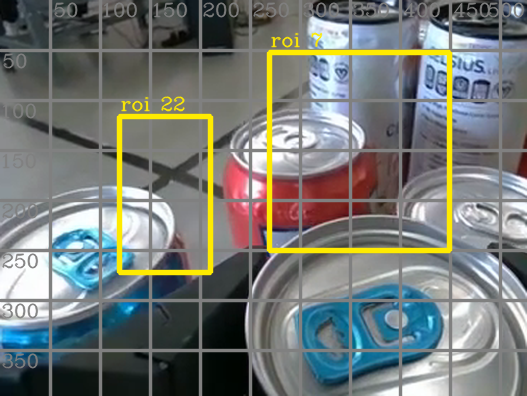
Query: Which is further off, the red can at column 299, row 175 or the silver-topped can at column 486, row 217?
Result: the red can
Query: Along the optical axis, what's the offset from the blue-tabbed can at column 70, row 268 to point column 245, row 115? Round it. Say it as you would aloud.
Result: two hundred fifty-two centimetres
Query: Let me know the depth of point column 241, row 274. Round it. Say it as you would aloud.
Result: nine centimetres
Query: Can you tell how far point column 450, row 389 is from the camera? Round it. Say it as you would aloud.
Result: seven centimetres
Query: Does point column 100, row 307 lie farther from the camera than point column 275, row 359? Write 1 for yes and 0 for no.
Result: 1
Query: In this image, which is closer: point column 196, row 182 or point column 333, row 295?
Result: point column 333, row 295
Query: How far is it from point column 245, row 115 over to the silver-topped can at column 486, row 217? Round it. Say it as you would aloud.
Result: two hundred fifty-five centimetres
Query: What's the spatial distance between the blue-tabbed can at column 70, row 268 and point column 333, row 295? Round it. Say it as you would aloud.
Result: seven centimetres
